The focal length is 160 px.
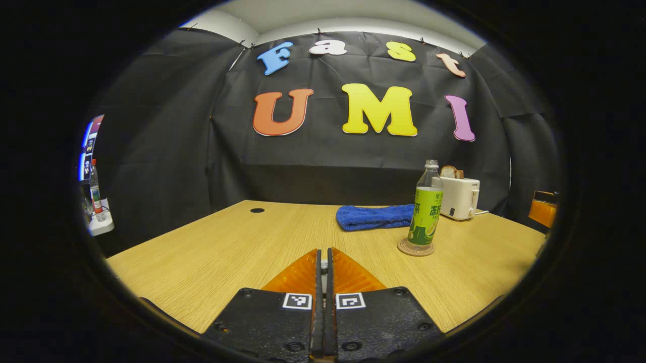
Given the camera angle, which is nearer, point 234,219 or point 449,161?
point 234,219

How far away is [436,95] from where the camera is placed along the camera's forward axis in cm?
53.0

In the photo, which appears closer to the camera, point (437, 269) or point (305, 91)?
point (437, 269)

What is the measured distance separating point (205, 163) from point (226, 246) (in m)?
0.632

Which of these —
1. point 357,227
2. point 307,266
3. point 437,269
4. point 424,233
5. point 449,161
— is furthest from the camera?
point 449,161

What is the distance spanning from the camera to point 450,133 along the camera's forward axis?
0.533 meters

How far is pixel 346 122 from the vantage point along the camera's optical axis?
24.43 inches

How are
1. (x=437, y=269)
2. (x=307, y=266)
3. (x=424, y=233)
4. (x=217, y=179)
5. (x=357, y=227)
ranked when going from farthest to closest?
(x=217, y=179)
(x=357, y=227)
(x=424, y=233)
(x=437, y=269)
(x=307, y=266)

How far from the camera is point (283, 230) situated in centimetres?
38.2

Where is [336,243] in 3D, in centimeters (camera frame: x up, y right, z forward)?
(-14.5, 3.1, 32.3)

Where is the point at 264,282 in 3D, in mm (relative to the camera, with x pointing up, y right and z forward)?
(-160, -83, 179)

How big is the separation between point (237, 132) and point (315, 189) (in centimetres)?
50.1

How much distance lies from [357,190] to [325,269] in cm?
54.0

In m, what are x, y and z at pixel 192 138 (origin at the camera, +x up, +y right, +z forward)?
(0.256, -0.647, 0.581)

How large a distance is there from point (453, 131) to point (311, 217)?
760mm

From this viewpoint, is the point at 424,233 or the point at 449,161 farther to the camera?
the point at 449,161

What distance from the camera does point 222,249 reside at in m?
0.247

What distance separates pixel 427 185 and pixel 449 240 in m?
0.192

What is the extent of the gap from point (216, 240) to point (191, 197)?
1.712ft

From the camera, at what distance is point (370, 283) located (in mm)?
82

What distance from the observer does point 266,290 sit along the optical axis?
0.250 feet

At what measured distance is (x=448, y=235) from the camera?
30.0cm

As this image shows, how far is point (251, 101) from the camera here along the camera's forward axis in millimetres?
685
